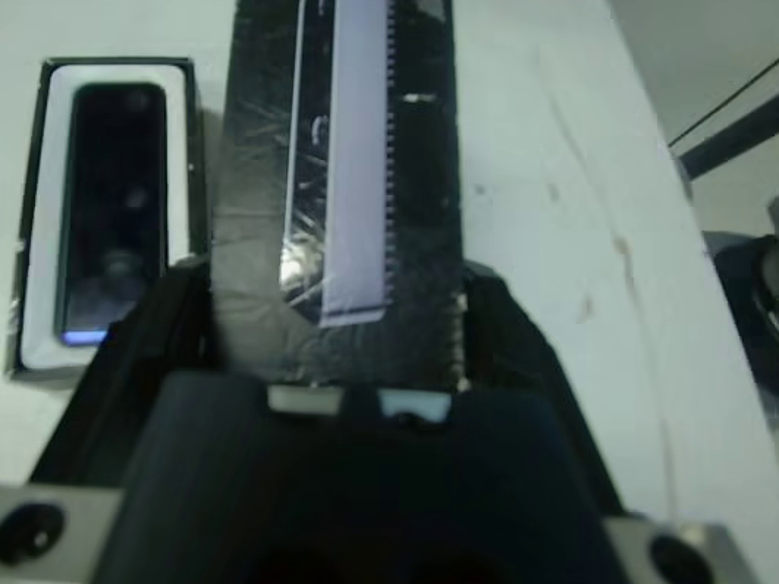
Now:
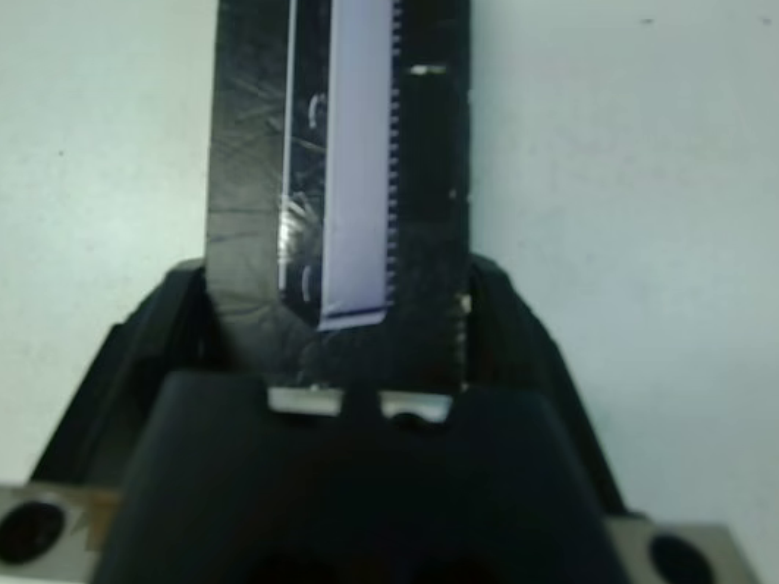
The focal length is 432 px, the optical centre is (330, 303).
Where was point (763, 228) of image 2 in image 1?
[516, 237]
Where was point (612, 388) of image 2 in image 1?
hidden
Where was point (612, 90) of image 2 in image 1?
hidden
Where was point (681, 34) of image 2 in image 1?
hidden
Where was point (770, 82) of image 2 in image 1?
[510, 142]
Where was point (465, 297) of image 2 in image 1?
on the gripper
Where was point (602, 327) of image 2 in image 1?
hidden
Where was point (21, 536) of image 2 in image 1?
on the gripper
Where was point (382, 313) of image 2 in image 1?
moved
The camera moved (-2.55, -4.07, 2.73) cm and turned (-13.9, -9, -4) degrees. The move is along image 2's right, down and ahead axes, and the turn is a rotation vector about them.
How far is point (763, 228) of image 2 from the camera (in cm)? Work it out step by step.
In image 1: (516, 237)
Lens distortion: too large to triangulate
Estimated depth ≈ 13.3 cm
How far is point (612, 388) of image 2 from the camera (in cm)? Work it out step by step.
In image 1: hidden, so can't triangulate
Estimated depth ≈ 12.8 cm
